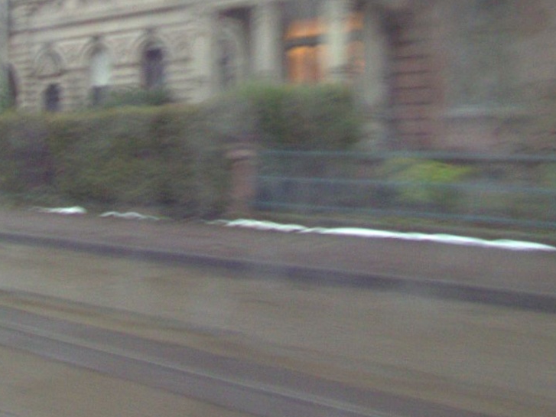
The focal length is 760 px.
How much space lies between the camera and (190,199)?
43.6ft

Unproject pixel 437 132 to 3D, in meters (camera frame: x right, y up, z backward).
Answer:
(3.35, 1.62, -17.30)

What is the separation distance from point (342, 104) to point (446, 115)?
3.07 m

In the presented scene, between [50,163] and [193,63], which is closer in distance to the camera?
[50,163]

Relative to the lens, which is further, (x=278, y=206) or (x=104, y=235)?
(x=278, y=206)

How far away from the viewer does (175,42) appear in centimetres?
2086

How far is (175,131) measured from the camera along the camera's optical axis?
42.9 ft

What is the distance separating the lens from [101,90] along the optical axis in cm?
2046

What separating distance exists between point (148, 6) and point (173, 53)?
64.7 inches

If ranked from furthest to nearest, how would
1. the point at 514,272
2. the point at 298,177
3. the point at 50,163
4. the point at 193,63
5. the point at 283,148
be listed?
the point at 193,63 > the point at 50,163 > the point at 298,177 > the point at 283,148 > the point at 514,272

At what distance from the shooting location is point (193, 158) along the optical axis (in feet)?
42.9

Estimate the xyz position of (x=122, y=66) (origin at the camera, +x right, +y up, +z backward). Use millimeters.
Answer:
(-4532, 4047, -21856)

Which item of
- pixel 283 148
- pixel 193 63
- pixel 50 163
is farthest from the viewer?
pixel 193 63

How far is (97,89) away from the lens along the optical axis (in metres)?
20.4

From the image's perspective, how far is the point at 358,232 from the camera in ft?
38.2

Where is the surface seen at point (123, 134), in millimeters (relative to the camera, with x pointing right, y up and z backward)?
(-2853, 1314, -13870)

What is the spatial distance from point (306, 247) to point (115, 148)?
4868mm

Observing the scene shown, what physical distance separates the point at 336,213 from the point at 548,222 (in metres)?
3.17

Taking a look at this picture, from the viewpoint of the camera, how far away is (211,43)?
17.8m

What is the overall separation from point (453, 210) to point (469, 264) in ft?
13.4

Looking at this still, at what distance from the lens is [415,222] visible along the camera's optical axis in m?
12.3

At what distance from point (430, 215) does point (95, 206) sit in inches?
245

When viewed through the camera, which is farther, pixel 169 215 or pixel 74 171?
pixel 74 171
